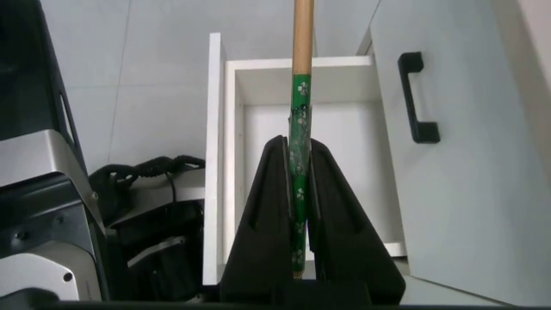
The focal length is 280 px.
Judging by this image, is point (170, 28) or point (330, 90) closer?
point (330, 90)

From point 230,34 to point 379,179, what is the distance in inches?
33.98

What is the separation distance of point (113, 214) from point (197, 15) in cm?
86.3

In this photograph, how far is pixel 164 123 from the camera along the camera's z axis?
104.1 centimetres

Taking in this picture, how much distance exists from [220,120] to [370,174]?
315mm

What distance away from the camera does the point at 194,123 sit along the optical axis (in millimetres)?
1033

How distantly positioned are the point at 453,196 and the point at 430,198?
40mm

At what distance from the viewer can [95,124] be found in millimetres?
1060

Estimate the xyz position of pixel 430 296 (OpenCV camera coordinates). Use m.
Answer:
(0.163, 0.148, 0.288)

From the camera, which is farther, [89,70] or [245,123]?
[89,70]

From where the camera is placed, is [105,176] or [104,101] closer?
[105,176]

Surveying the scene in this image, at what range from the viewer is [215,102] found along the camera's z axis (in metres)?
0.424

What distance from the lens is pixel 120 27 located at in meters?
1.174

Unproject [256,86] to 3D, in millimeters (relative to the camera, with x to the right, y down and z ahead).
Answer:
(-31, -126, 532)

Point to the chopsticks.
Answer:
(300, 43)

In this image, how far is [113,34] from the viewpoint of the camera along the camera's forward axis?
1.169 meters

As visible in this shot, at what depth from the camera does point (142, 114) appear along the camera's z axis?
1058mm

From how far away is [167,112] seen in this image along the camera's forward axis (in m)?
1.054
